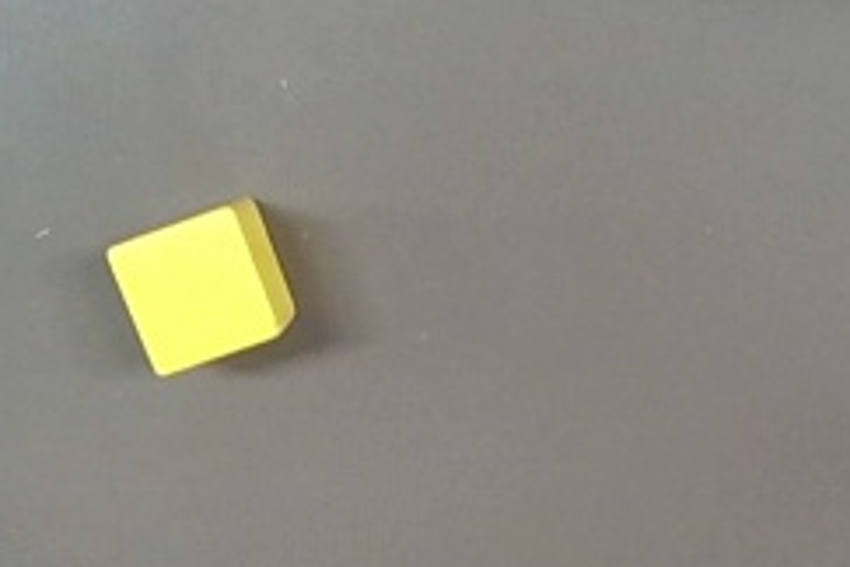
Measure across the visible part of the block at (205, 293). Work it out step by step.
Real size ≈ 5.1 cm
Opposite edges: (178, 220), (228, 355)
Size in the image = sqrt((228 - 178)^2 + (355 - 220)^2) = 144 px
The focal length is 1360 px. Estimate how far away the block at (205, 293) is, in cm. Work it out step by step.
Depth = focal length * real size / size in the image = 1360 * 5.1 / 144 = 48.2 cm
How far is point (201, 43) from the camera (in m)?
0.508
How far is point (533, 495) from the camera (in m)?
0.554
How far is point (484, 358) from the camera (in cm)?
53.9
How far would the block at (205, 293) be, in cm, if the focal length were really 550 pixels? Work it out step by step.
Depth = focal length * real size / size in the image = 550 * 5.1 / 144 = 19.5 cm
